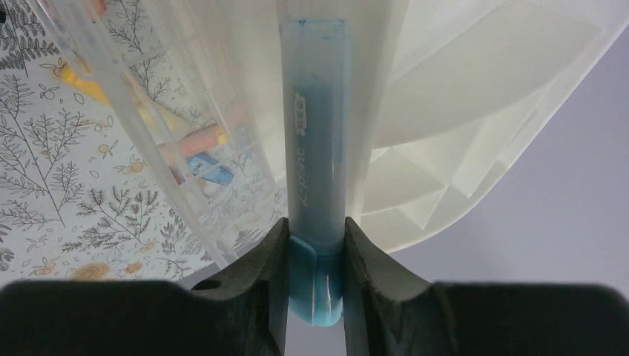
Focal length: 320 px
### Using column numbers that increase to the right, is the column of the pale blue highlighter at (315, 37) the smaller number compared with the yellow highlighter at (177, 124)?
No.

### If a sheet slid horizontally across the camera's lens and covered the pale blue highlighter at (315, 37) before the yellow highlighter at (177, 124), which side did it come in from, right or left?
Right.

